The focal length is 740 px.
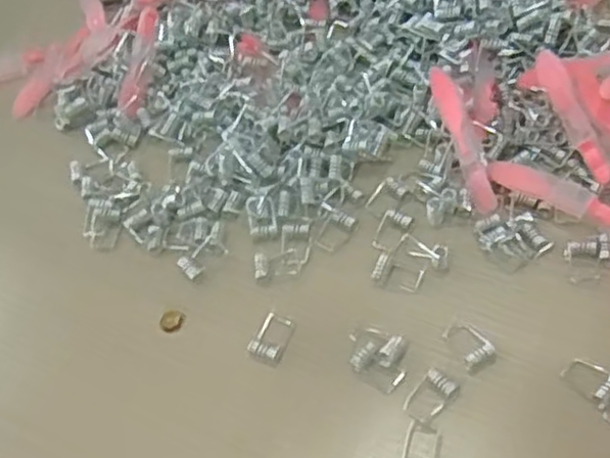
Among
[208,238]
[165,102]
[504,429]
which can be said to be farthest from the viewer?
[165,102]

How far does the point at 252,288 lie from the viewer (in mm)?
356

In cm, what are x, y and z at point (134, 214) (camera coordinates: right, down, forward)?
(-8.8, -0.8, 38.6)

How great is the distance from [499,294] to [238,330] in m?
0.122

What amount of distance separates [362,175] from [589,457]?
17.6cm

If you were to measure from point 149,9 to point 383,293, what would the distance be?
0.245 metres

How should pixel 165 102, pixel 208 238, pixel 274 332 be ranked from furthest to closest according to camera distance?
pixel 165 102 > pixel 208 238 > pixel 274 332

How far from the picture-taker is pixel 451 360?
0.320m

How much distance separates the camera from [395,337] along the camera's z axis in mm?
326

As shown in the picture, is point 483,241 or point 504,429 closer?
point 504,429

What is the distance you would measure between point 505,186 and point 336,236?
0.088 metres

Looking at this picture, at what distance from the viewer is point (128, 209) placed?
1.277 ft

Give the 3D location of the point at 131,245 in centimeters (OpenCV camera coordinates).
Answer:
(-8.8, 0.9, 38.0)

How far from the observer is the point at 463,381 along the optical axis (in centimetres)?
31.6

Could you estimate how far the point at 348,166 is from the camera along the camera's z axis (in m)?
0.387

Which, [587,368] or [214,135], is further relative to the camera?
[214,135]

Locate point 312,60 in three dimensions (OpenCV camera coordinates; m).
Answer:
(0.004, -0.098, 0.431)

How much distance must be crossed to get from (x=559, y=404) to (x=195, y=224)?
193 millimetres

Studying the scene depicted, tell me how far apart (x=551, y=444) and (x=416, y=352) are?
0.219 ft

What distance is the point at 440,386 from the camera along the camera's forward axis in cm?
31.2

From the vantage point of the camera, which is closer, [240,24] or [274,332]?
[274,332]

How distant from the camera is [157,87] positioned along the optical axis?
438 mm

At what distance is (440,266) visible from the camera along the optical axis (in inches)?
13.81
